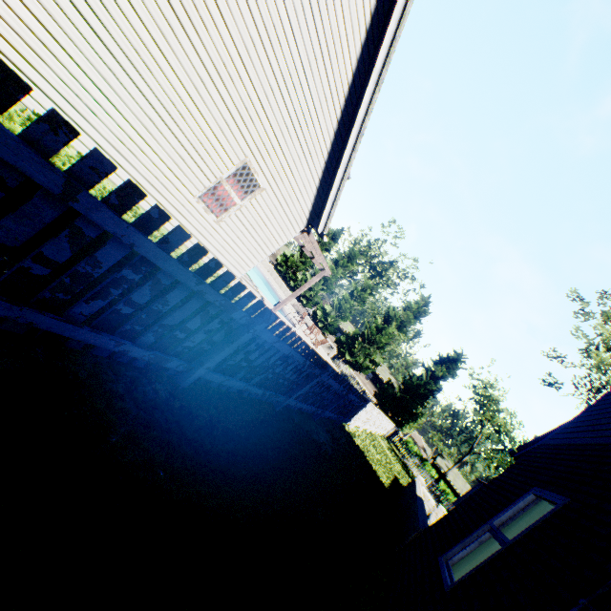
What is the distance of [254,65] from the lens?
5.81 m

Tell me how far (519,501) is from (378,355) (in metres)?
32.2

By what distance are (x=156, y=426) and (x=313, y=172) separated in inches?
299

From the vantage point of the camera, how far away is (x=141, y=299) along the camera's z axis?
90.2 inches

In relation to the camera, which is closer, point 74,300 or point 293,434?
point 74,300

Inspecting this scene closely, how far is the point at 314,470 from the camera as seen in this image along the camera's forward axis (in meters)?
5.16

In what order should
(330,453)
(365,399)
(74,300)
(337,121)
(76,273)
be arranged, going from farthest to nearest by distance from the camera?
(365,399) → (337,121) → (330,453) → (74,300) → (76,273)

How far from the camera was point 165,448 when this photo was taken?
97.8 inches

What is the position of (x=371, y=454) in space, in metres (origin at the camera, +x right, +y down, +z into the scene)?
(2.78, 6.25, 12.79)

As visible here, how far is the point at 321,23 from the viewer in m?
5.91

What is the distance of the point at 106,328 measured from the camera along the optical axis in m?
2.31

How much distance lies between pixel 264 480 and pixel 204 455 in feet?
2.98

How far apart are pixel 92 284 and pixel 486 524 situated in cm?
545

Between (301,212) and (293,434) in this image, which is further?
(301,212)

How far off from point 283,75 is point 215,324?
19.2 ft

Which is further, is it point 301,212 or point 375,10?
point 301,212

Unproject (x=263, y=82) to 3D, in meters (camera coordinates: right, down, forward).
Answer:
(-0.85, -4.45, 6.10)

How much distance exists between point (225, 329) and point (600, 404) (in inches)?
262

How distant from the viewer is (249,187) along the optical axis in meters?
7.99

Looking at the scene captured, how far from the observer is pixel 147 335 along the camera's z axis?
2596 millimetres

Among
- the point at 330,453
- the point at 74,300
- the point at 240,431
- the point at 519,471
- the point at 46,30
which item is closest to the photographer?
the point at 74,300

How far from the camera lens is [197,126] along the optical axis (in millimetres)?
6035

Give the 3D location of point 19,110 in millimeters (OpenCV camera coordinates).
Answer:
(-4065, -2776, 4344)
